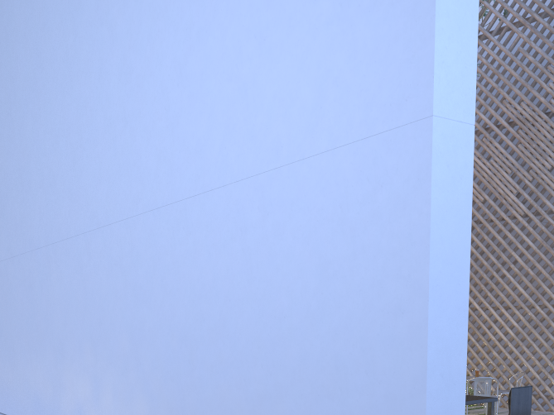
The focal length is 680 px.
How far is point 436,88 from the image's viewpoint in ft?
7.40

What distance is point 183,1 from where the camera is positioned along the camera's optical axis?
11.6ft

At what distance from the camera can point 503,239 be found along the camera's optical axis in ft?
21.0

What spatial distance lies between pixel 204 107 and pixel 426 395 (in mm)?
1776

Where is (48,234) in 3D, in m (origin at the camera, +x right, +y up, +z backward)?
(-1.63, -0.19, -5.09)

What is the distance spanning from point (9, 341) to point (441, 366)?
4831 millimetres

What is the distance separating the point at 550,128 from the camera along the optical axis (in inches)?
244

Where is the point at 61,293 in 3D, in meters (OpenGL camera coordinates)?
(-1.51, -0.58, -4.86)

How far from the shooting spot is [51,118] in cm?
500

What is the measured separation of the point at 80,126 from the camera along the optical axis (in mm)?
4569

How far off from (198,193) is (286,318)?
0.88 meters

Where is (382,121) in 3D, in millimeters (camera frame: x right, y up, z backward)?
(335, 255, -2411)

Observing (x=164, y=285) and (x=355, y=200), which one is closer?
(x=355, y=200)

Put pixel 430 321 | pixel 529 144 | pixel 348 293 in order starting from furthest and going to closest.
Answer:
pixel 529 144 → pixel 348 293 → pixel 430 321

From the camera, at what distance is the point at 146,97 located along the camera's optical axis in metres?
3.83

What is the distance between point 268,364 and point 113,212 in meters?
1.72

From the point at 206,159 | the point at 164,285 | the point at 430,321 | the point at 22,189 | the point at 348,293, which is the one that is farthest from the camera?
the point at 22,189

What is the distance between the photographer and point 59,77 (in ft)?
16.0

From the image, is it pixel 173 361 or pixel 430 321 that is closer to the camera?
pixel 430 321

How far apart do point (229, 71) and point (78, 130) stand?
5.75 ft

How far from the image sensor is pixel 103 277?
4248mm

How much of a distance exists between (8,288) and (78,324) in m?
1.66

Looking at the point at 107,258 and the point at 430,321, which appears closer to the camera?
the point at 430,321
